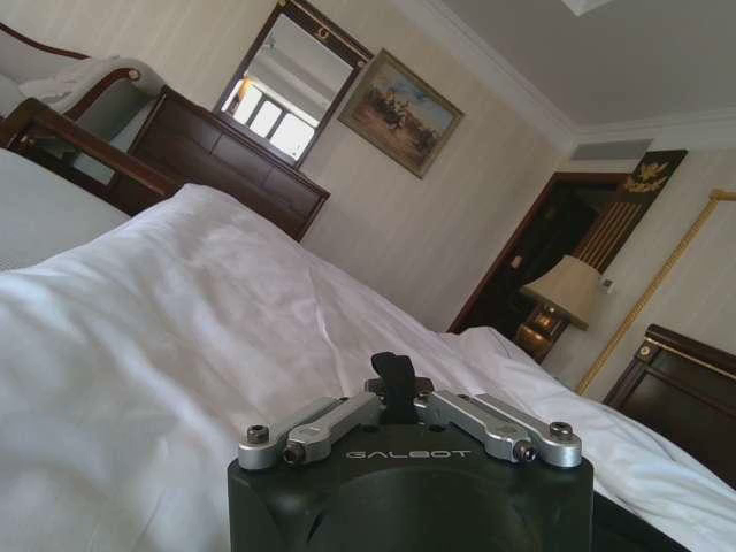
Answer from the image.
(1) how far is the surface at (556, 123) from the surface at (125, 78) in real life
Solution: about 314.7 cm
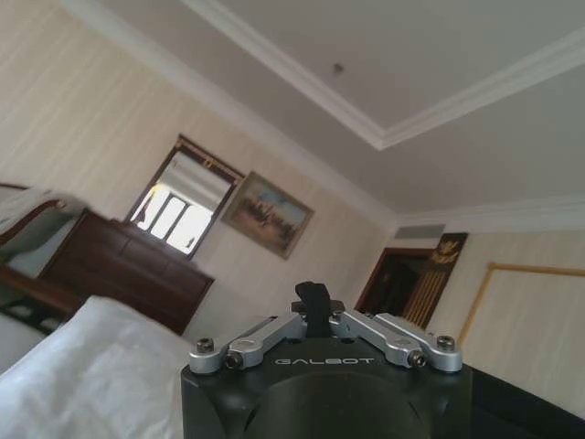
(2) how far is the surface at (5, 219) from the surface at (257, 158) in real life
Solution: about 214.1 cm
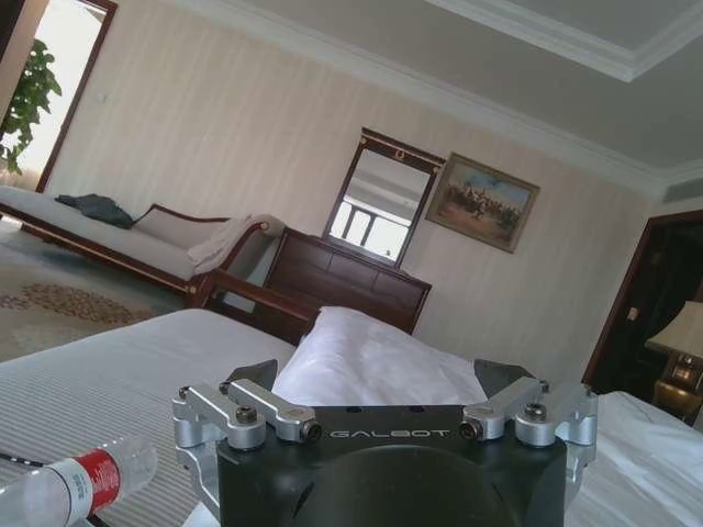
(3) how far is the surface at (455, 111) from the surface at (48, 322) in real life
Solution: about 320.9 cm
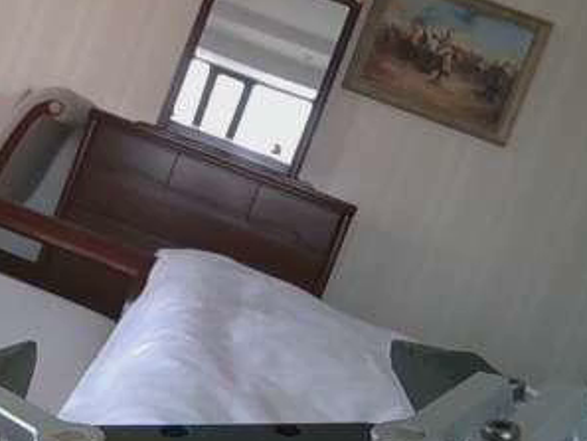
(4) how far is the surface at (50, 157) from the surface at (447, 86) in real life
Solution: about 184.0 cm
